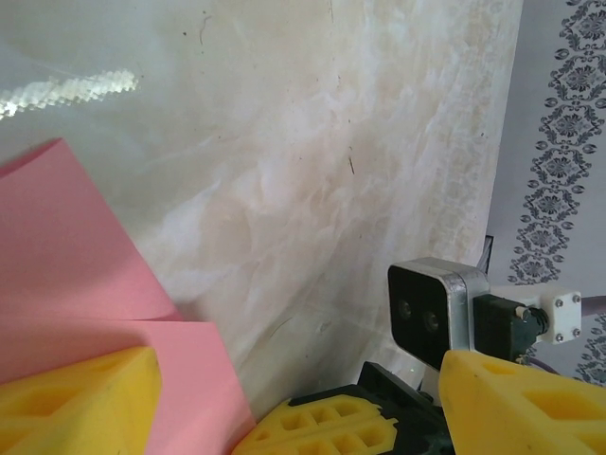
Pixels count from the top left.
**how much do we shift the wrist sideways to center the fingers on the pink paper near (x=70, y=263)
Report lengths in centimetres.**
Left 5 cm.

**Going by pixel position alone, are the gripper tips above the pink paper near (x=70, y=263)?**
No.

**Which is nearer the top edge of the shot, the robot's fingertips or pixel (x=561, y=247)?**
Pixel (x=561, y=247).

